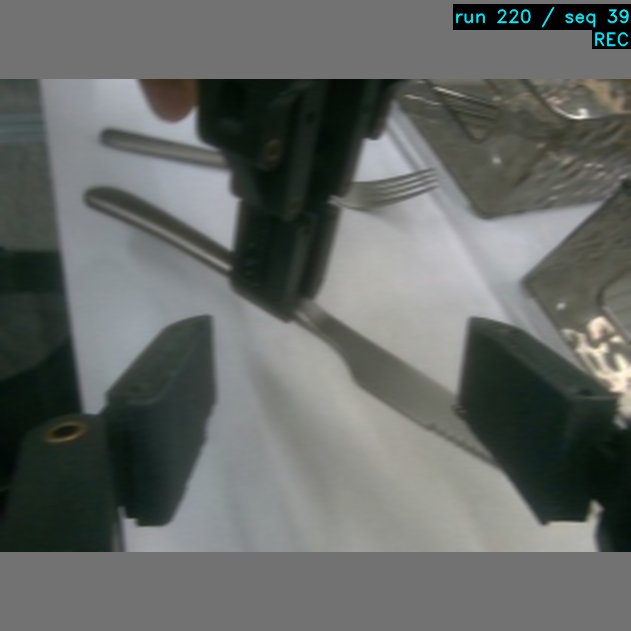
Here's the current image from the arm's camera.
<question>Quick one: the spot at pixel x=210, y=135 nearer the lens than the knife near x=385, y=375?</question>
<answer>Yes</answer>
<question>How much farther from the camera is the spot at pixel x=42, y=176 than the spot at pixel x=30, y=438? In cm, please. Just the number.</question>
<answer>95.2</answer>
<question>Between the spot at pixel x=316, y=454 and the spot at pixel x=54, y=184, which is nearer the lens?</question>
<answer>spot at pixel x=316, y=454</answer>
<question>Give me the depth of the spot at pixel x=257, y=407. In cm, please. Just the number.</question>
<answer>17.8</answer>
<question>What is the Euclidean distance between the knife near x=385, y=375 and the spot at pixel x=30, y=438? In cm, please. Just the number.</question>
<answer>15.7</answer>
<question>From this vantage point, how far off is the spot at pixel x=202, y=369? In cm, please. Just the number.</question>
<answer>8.8</answer>
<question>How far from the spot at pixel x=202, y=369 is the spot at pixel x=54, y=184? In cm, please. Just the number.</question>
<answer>18.0</answer>
